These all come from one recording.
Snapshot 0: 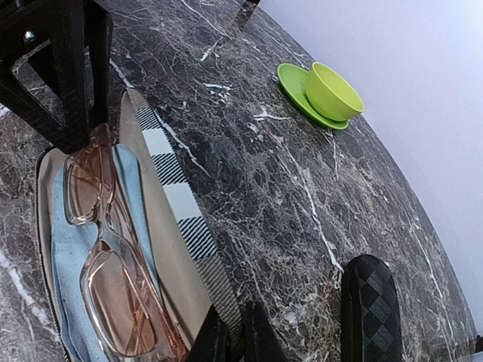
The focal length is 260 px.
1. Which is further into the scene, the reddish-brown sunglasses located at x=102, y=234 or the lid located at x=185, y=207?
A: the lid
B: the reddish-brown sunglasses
B
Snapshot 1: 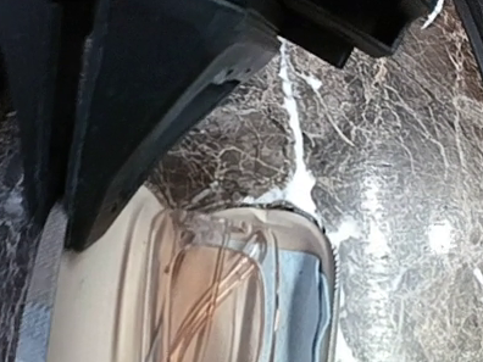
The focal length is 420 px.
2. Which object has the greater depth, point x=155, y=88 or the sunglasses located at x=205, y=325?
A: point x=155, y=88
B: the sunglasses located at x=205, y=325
B
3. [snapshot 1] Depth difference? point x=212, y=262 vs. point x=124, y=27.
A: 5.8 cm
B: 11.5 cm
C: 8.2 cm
C
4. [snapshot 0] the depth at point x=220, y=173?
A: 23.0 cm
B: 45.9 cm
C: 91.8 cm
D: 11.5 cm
A
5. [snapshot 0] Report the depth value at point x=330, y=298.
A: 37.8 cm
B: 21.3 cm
B
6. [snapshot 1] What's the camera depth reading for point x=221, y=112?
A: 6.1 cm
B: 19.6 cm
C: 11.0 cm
B
